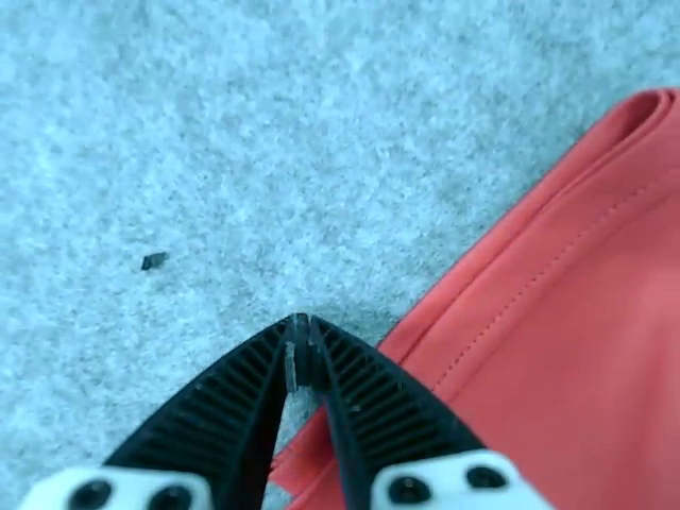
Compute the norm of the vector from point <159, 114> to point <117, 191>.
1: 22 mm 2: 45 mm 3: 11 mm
1
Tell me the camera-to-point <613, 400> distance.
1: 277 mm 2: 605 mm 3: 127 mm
3
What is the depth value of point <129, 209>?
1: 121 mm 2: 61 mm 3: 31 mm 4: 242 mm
1
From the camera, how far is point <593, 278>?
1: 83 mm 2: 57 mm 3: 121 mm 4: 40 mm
3
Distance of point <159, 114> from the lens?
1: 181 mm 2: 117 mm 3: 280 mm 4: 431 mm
2
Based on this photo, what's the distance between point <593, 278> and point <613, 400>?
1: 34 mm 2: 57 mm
1
